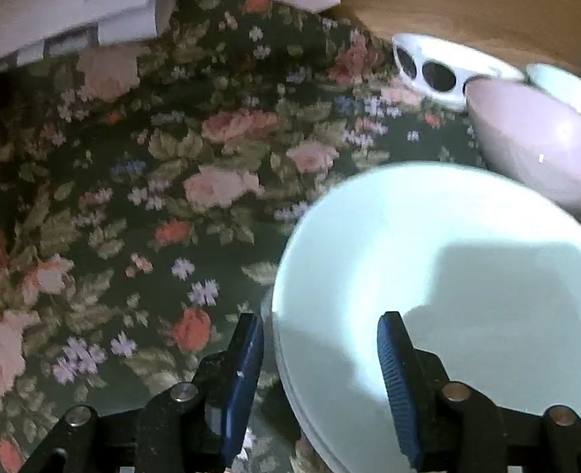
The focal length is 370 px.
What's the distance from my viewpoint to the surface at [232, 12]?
24.2 cm
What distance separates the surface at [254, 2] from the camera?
24.4 cm
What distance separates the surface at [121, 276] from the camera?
17.7 cm
